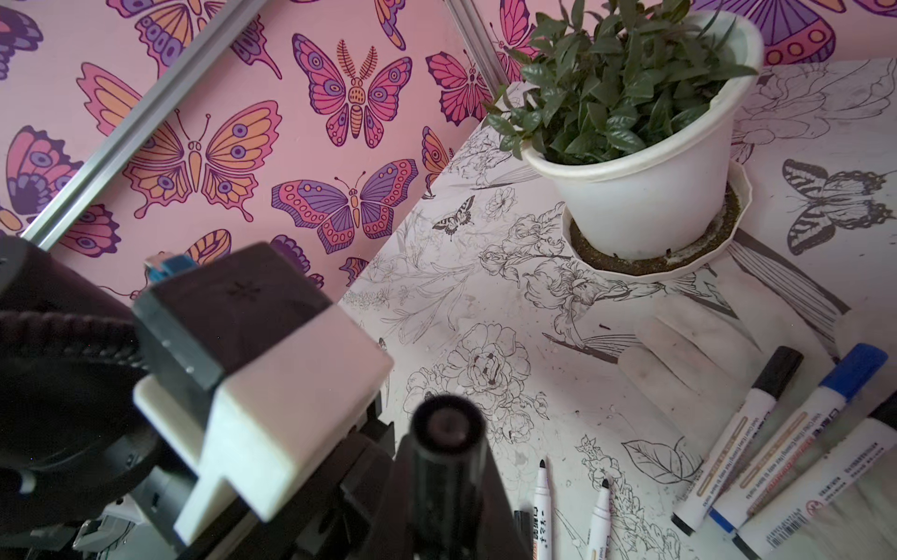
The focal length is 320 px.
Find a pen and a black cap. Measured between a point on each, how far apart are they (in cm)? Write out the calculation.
Pen: at (599, 528), depth: about 23.4 cm
Black cap: at (773, 378), depth: about 21.3 cm
Difference across the image: about 15.4 cm
Depth difference = 23.4 - 21.3 = 2.1 cm
Distance = sqrt(difference across the image^2 + depth difference^2) = sqrt(15.4^2 + 2.1^2) = 15.5 cm
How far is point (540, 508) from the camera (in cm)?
26.1
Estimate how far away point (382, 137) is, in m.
0.640
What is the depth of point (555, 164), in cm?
25.4
